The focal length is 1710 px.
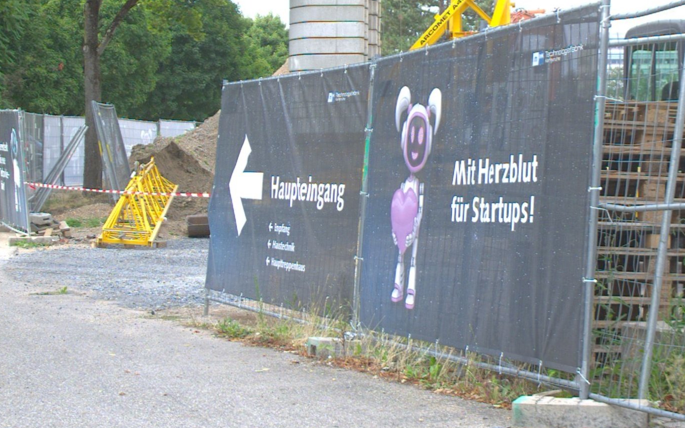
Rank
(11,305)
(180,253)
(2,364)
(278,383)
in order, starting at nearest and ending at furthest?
(278,383)
(2,364)
(11,305)
(180,253)

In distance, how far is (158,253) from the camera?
2296 centimetres

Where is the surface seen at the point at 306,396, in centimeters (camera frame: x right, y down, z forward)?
(-21, 106, 1002)

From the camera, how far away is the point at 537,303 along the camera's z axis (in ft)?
28.8

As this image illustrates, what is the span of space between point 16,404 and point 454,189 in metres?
2.80

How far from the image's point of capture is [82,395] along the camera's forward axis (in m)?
10.1

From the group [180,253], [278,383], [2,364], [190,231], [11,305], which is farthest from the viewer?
[190,231]

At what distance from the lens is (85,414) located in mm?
9331

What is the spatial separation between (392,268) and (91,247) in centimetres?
1369

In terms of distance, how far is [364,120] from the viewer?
1170 cm

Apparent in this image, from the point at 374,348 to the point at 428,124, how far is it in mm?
1545

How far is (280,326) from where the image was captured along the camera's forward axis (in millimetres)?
14040

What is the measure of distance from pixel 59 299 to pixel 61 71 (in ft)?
204

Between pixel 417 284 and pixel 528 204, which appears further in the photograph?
pixel 417 284

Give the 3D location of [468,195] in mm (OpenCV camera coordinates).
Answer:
(715, -105, 9776)

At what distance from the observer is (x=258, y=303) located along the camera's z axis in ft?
44.8

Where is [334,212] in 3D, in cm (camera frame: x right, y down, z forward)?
(-5, -1, 1217)

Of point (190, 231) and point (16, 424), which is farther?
point (190, 231)

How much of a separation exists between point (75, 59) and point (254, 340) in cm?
6711

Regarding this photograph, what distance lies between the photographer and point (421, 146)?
10.6m

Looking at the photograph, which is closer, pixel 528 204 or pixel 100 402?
pixel 528 204

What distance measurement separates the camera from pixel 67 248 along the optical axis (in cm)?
2409

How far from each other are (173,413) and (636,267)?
288cm
